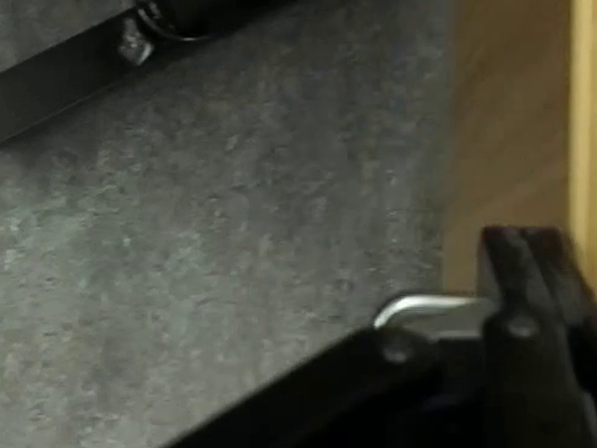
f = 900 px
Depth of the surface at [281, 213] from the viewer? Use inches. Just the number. 40.8
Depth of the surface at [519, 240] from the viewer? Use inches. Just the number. 6.2
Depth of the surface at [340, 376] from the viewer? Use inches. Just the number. 4.6
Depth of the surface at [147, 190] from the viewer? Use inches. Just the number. 41.0
